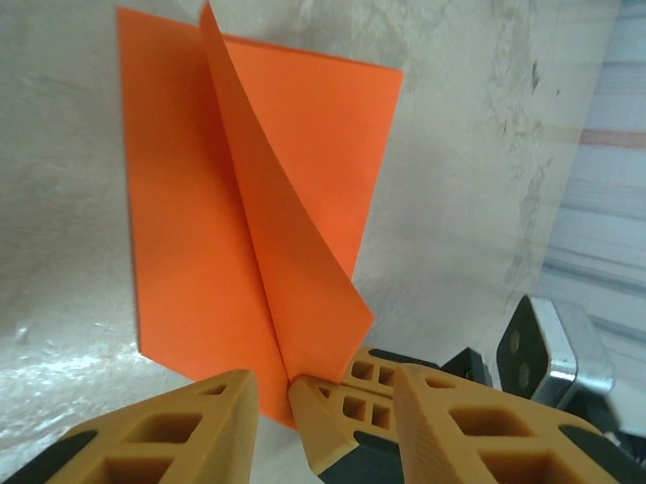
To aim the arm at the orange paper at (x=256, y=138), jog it 1.8 cm left and 5.0 cm up.
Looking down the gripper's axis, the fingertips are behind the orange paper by 3.8 cm.
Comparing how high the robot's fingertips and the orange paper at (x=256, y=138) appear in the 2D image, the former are lower.
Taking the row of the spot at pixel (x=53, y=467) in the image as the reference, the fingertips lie above it.
